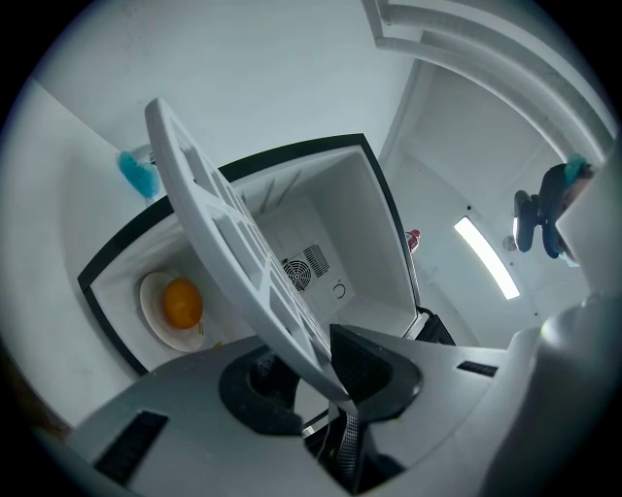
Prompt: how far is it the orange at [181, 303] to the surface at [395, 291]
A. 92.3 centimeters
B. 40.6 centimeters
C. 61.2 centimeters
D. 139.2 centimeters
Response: B

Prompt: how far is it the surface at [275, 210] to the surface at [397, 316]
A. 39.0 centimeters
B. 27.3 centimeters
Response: A

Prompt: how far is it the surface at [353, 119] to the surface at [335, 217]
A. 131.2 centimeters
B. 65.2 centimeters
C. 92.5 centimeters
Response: C

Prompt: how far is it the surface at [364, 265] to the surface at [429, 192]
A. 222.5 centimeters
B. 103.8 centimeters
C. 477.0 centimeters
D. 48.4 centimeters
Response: A

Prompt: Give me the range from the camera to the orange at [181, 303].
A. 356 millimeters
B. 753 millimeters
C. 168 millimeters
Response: C

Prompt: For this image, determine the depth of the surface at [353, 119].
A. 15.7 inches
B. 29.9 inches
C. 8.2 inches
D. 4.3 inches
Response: B

